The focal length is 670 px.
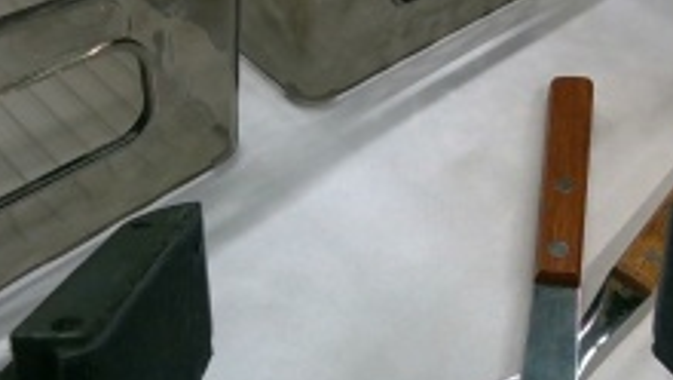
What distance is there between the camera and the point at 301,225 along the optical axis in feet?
0.666

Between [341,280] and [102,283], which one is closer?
[102,283]

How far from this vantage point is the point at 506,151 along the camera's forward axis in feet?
0.767

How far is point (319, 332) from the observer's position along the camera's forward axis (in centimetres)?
18.0

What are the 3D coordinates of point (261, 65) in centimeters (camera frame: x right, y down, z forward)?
(-2.6, -4.5, 24.2)

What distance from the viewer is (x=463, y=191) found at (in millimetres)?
219

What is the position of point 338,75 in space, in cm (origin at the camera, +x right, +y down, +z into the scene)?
(0.1, -4.0, 23.4)

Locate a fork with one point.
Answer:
[653, 249]

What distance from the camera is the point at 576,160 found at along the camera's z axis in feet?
0.712

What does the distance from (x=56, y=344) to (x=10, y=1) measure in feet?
0.736

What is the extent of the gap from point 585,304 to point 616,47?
144mm

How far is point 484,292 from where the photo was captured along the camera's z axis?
0.193m

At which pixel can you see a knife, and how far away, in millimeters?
[552, 289], 187 millimeters

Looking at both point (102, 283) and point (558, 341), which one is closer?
point (102, 283)

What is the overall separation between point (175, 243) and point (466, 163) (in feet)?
0.513

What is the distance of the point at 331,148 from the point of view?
22.5cm

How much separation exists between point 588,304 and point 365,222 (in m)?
0.071

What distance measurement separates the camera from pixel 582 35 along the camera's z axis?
288mm

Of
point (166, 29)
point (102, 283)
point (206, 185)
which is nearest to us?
point (102, 283)
